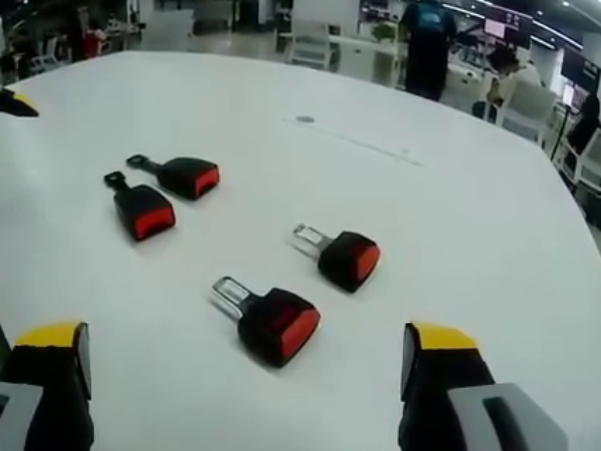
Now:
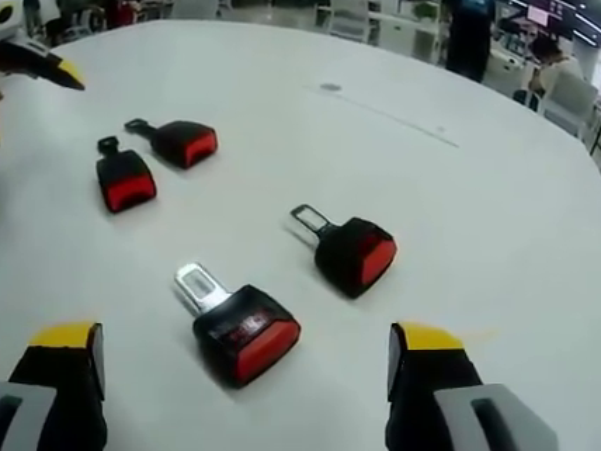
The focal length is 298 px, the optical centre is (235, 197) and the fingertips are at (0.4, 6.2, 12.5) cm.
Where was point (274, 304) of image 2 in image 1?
[299, 299]
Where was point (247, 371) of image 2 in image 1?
[289, 351]
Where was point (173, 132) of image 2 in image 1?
[179, 168]
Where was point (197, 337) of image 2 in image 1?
[239, 333]
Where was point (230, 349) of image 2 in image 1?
[272, 336]
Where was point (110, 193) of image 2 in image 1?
[136, 224]
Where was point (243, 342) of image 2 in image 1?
[283, 327]
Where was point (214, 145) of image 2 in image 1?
[216, 178]
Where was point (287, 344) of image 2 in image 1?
[312, 328]
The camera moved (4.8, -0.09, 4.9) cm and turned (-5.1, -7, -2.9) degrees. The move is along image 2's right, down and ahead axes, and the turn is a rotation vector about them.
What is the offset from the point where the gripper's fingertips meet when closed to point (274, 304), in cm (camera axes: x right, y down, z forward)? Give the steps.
Same point in image 1: (299, 299)
Lens distortion: small
With the camera's turn undone = (299, 299) rotated by (5.1, 7, 2.9) degrees = (331, 277)
Disparity in x = 331 - 274 = 57 px
Pixels from centre = 331 - 235 = 96 px
Depth = (focal length * move right - pixels from centre * move ahead) / disparity = (298 * 4.8 - 96 * 4.9) / 57 = (1430.4 - 470.4) / 57 = 960 / 57 = 16.8 cm
Right of the camera ~ 2.3 cm
Down from the camera ~ 6.3 cm
Offset = (right, down, depth) - fingertips = (2.3, 6.3, 16.8) - (0.4, 6.2, 12.5) = (1.9, 0.1, 4.3) cm
Is that point where the fingertips would close? no
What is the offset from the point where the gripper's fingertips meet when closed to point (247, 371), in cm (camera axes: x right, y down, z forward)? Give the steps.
Same point in image 1: (289, 351)
Lens distortion: noticeable, but triangulation still works here
With the camera's turn undone = (289, 351) rotated by (5.1, 7, 2.9) degrees = (317, 326)
Disparity in x = 317 - 247 = 70 px
Pixels from centre = 317 - 235 = 82 px
Depth = (focal length * move right - pixels from centre * move ahead) / disparity = (298 * 4.8 - 82 * 4.9) / 70 = (1430.4 - 401.8) / 70 = 1028.6 / 70 = 14.7 cm
Right of the camera ~ 0.7 cm
Down from the camera ~ 9.8 cm
Offset = (right, down, depth) - fingertips = (0.7, 9.8, 14.7) - (0.4, 6.2, 12.5) = (0.3, 3.6, 2.2) cm
Is that point where the fingertips would close? no
